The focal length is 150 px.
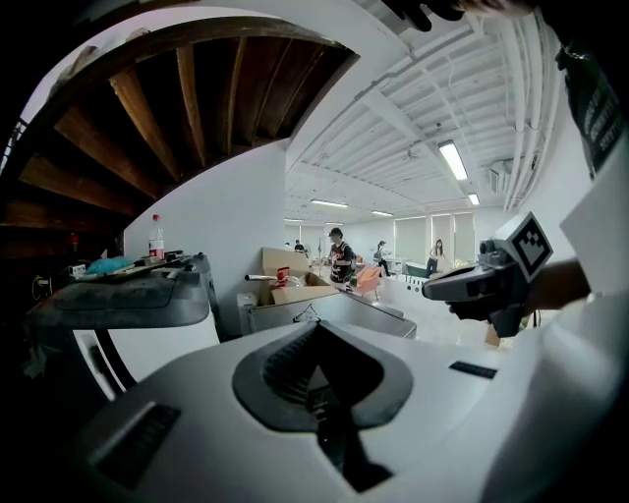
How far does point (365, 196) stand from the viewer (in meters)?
4.40

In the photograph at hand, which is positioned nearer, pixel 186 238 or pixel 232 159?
pixel 186 238

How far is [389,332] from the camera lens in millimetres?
484

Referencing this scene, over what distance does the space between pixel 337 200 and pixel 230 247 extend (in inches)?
163.71

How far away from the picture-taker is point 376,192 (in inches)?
150.13

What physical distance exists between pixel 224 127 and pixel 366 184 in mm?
3320

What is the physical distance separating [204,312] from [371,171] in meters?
3.42

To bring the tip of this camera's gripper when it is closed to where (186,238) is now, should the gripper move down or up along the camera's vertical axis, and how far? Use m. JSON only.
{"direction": "up", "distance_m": 0.170}

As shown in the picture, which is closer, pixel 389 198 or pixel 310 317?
pixel 310 317

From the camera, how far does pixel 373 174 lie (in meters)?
2.91

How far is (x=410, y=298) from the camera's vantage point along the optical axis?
3.04m

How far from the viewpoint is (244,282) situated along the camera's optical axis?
1.57 m

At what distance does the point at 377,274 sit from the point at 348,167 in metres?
2.70

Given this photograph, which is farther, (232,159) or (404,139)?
(404,139)

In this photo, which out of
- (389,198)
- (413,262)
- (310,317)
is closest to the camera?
(310,317)

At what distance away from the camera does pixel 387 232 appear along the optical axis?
247.35 inches

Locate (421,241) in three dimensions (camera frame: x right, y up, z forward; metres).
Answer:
(4.538, 0.377, 5.477)

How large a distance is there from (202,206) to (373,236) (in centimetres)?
663.6

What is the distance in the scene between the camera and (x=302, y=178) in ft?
10.54

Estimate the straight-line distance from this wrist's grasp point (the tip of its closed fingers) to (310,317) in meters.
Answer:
0.58

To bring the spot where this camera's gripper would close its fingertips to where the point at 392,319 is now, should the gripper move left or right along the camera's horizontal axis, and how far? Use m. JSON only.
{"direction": "right", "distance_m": 0.340}

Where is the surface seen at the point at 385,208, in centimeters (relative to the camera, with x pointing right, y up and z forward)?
(286.4, 165.4, 546.3)

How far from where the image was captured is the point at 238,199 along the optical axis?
146.3 centimetres

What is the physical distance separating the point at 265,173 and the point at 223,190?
0.53 meters

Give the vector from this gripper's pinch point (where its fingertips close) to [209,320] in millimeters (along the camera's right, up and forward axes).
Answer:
(-358, -185, 300)

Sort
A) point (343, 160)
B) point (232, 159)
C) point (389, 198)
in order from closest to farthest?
point (232, 159) → point (343, 160) → point (389, 198)

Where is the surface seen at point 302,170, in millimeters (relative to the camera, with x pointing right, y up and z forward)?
(-217, 1474, 2538)
